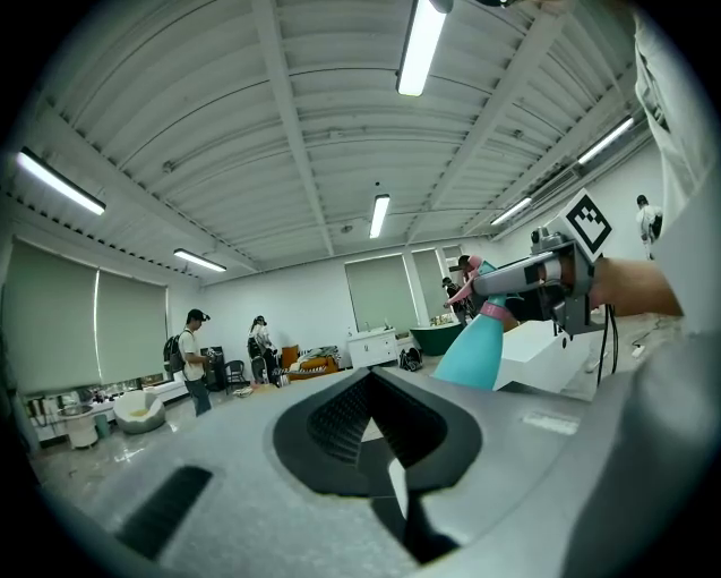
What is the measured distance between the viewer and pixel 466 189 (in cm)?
252.4

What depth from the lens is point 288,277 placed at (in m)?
4.057

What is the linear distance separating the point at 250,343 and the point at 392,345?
2.822m

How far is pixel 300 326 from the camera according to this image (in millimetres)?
3869

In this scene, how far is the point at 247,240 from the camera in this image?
279.3cm

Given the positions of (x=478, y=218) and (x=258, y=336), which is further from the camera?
(x=478, y=218)

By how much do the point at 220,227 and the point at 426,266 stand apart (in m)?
4.583

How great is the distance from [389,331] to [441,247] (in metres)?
2.854

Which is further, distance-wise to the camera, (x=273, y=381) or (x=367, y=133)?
(x=273, y=381)

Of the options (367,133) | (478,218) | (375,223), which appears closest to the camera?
(367,133)

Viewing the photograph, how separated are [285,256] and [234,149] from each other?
2.902 m

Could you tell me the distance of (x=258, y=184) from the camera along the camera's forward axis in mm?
1693

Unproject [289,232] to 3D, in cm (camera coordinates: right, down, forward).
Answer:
(-130.3, -102.0, 291.3)

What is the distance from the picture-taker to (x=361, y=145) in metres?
1.523

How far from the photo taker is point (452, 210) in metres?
2.892

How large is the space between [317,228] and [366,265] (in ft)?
5.561

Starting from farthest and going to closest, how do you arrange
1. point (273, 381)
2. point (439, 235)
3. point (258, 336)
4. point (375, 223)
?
point (439, 235), point (258, 336), point (375, 223), point (273, 381)

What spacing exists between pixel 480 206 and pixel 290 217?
396.3cm

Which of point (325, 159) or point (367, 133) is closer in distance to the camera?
point (367, 133)

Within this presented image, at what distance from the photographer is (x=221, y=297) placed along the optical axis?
3797mm

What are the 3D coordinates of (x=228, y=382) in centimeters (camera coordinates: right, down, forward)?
(-320.5, 225.9, 325.6)

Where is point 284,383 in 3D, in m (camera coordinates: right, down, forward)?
(-0.963, 1.198, 1.915)

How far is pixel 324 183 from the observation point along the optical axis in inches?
78.08
